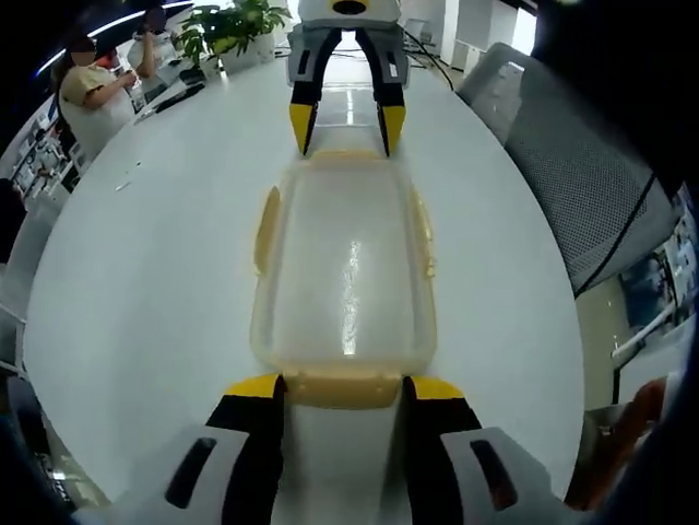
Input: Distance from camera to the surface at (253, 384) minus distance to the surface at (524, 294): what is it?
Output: About -4.6 cm
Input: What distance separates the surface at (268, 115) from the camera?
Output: About 26.2 cm
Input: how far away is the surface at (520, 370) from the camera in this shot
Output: About 11.8 cm
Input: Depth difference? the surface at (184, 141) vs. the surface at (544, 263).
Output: About 10.3 cm
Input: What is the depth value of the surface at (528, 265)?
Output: About 15.3 cm
